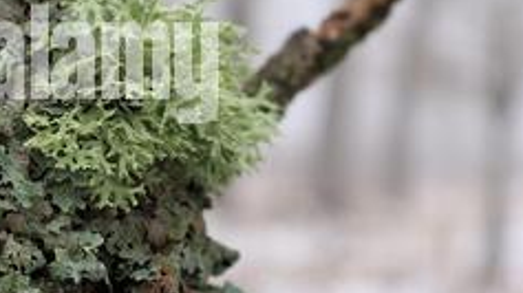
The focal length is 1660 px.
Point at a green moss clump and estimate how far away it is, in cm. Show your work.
Pixel: (153, 122)
Edges: (62, 16), (257, 161)
Size in pixels = √((257 − 62)² + (161 − 16)²) = 243 px
Real size ≈ 5.7 cm
Depth = focal length × real size / size in pixels = 1660 × 5.7 / 243 = 38.9 cm
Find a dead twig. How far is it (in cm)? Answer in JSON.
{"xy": [325, 42], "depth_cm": 47.3}
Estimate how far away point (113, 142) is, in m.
0.381
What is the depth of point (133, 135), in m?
0.382
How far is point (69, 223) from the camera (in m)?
0.374
